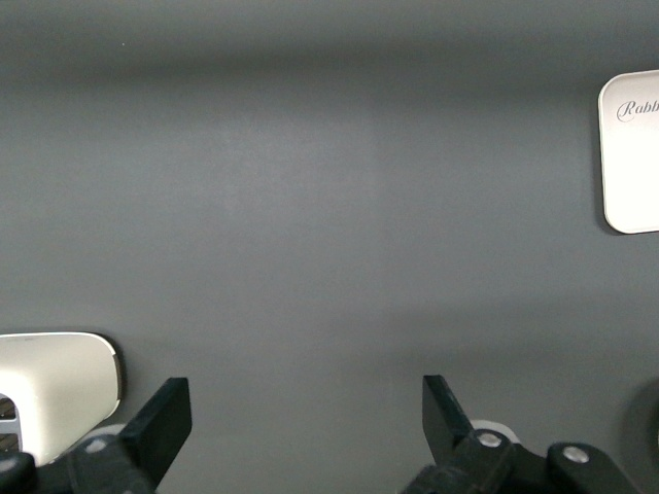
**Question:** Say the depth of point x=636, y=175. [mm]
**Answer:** 562 mm.

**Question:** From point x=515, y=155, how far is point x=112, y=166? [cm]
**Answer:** 59 cm.

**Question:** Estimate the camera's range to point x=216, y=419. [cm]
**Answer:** 61 cm.

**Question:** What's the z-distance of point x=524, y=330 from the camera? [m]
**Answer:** 0.58 m.

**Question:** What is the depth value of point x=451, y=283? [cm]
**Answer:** 58 cm.

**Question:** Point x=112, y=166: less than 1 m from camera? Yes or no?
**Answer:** Yes.

